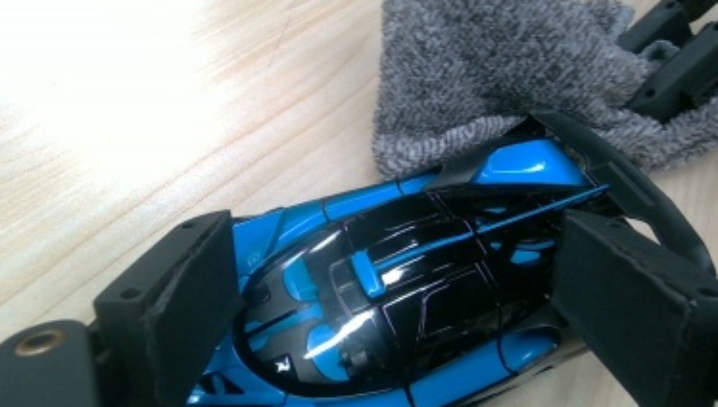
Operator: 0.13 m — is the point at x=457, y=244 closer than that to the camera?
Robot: Yes
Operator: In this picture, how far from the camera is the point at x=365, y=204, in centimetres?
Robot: Somewhere near 11.9 cm.
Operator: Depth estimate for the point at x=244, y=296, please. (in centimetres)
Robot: 10.1 cm from the camera.
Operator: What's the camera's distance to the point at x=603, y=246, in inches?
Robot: About 2.9 in.
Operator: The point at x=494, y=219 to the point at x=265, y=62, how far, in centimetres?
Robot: About 13.5 cm.
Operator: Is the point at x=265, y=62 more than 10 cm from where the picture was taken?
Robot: Yes
